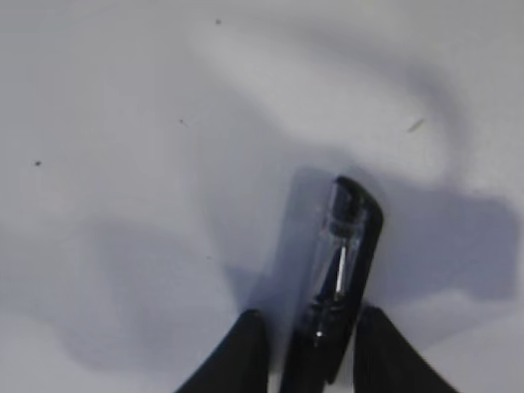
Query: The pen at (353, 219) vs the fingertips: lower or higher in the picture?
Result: higher
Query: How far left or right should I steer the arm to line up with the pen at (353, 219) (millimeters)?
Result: 10 mm right
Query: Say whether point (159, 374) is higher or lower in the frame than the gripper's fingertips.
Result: lower
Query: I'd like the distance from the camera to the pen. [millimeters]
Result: 104 mm
